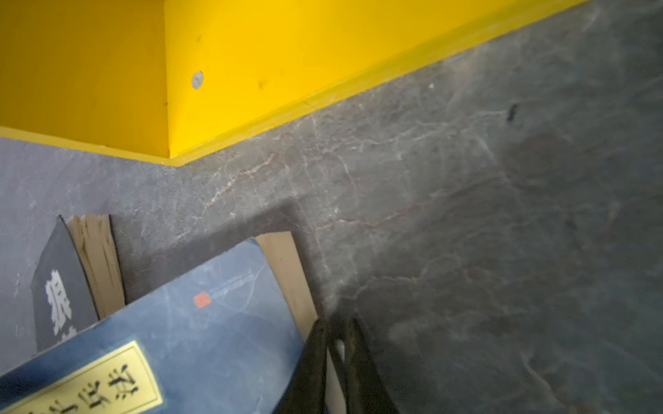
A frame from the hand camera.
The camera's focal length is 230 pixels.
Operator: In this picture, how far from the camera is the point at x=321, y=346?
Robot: 77 mm
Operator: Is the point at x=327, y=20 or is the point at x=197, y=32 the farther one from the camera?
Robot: the point at x=197, y=32
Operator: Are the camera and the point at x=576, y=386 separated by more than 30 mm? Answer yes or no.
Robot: yes
